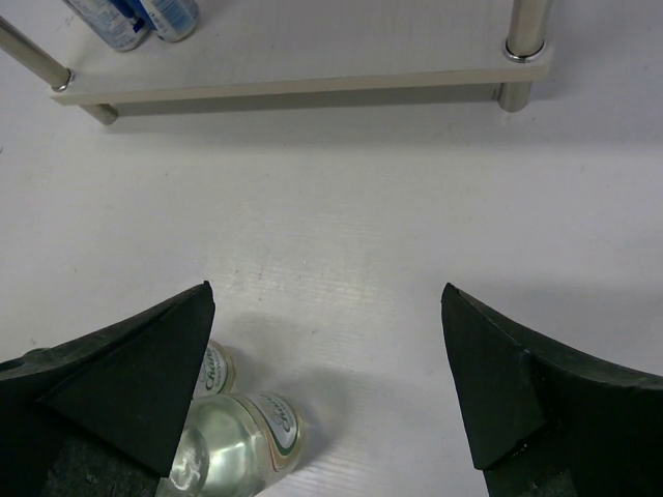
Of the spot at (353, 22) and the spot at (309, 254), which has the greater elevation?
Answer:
It's the spot at (353, 22).
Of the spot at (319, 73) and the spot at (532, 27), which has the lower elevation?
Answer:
It's the spot at (319, 73).
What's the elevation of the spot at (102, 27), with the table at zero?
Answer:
Its height is 9.6 cm.
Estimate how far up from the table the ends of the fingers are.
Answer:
The drop is 19.2 cm.
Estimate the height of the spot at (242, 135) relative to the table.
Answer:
It's 0.0 cm up.
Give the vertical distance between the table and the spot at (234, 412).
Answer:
Its height is 10.5 cm.
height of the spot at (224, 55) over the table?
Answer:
Its height is 6.3 cm.
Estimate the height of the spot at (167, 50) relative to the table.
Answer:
It's 6.4 cm up.
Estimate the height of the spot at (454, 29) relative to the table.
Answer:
It's 6.4 cm up.
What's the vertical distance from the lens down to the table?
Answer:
It's 33.3 cm up.
